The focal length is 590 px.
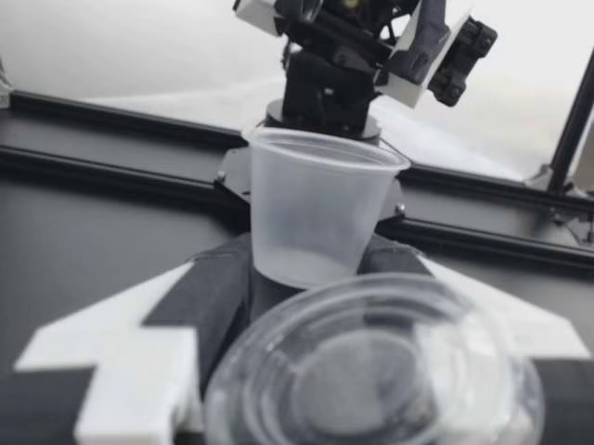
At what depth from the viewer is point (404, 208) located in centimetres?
60.9

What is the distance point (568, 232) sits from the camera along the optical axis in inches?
27.07

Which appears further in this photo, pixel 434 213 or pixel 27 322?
pixel 434 213

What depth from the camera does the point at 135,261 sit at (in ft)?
1.605

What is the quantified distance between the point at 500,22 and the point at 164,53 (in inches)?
18.76

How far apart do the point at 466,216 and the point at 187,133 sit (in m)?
0.362

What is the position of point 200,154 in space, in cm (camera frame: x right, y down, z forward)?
(-13.8, -7.9, 71.7)

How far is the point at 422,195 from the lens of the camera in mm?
713

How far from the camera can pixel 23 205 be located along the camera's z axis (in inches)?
21.33

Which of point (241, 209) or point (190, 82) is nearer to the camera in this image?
point (241, 209)

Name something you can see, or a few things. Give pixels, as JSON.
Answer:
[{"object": "cup", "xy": [321, 208]}, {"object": "clear round disc", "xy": [371, 371]}]

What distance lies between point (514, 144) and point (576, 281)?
0.332 metres

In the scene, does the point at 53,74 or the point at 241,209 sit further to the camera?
the point at 53,74

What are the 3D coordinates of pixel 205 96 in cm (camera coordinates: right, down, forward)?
(-17.0, -19.1, 92.0)

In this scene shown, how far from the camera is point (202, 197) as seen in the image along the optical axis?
23.83 inches

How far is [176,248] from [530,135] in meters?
0.564

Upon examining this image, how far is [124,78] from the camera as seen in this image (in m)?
0.867

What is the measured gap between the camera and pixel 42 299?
428 millimetres
